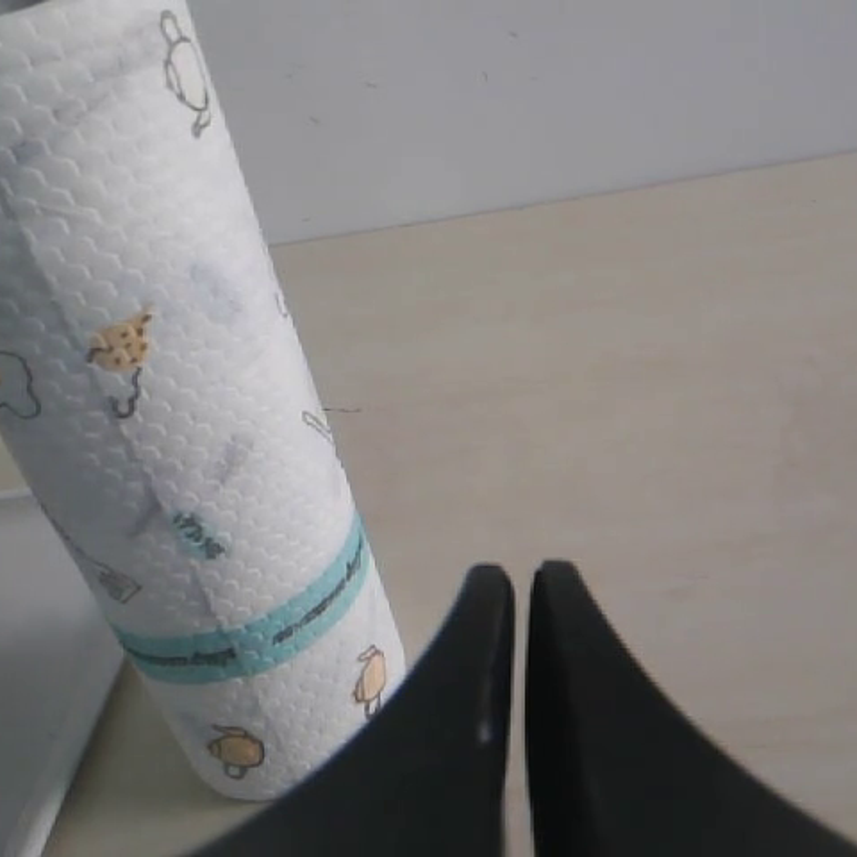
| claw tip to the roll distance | 0.14m |
